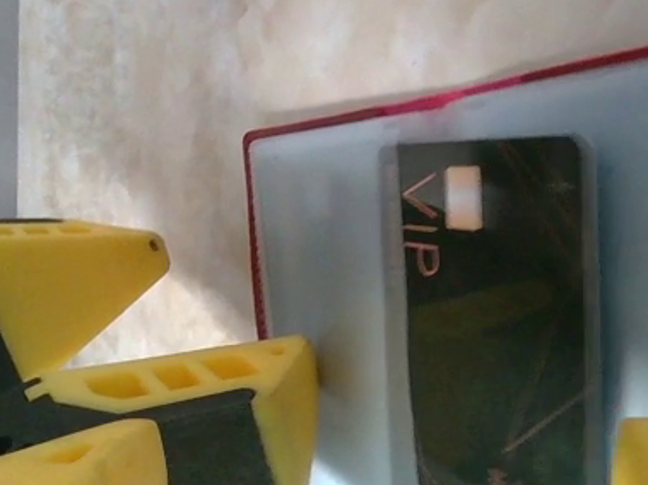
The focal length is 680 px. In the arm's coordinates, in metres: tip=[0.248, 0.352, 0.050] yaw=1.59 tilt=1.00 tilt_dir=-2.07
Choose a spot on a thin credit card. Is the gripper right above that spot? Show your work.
Thin credit card: pixel (493, 209)
Going straight down, the gripper lands at: (524, 411)
Error right in the picture ~ -0.006 m
Error up in the picture ~ 0.033 m
Picture right, in the arm's axes = (cos(yaw), sin(yaw)) = (cos(1.59), sin(1.59)) = (-0.019, 1.000)
Picture up, in the arm's axes = (-sin(yaw), cos(yaw)) = (-1.000, -0.019)
Move = error right * picture right + error up * picture up = -0.006 * (-0.019, 1.000) + 0.033 * (-1.000, -0.019) = (-0.033, -0.007) m
Target = tip + move = (0.248, 0.352) + (-0.033, -0.007) = (0.215, 0.345) m
Distance to move = sqrt((-0.033)**2 + (-0.007)**2) = 0.034 m
Lined up (within 0.02 m)? 0.034 >= 0.02, so no
